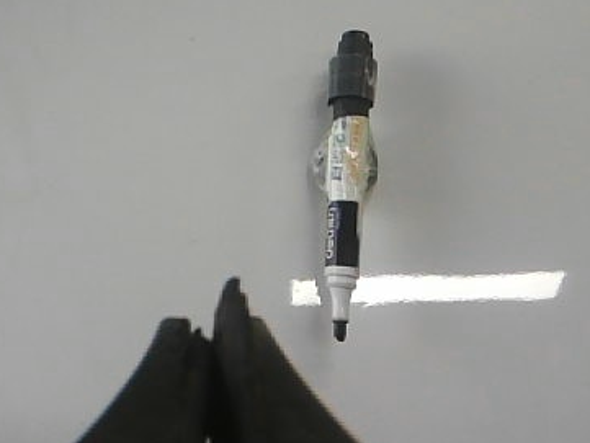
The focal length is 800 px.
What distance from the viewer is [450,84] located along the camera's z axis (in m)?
0.382

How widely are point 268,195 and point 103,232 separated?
0.078 metres

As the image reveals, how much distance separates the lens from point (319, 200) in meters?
0.369

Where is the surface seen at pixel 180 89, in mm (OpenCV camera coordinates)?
(-54, -63, 373)

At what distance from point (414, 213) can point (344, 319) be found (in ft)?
0.209

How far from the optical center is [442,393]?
359 millimetres

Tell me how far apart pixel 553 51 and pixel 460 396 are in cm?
16.5

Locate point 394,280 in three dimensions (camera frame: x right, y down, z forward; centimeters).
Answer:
(4.4, 2.6, 36.5)

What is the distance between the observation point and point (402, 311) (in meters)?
0.363

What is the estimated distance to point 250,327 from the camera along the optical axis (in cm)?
11.3

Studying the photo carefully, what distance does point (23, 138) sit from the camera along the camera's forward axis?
0.364 m

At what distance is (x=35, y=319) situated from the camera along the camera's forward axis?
352 mm

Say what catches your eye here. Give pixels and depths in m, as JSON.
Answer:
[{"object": "marker", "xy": [347, 182], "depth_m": 0.345}]

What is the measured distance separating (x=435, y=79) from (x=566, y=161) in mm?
69

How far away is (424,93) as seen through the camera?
380mm
